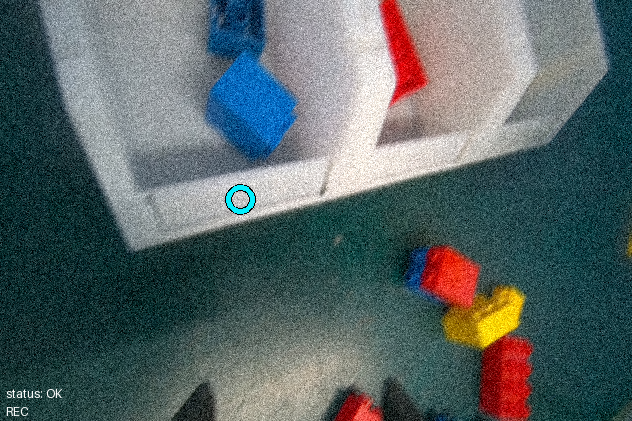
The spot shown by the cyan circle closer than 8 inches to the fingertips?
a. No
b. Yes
b. Yes
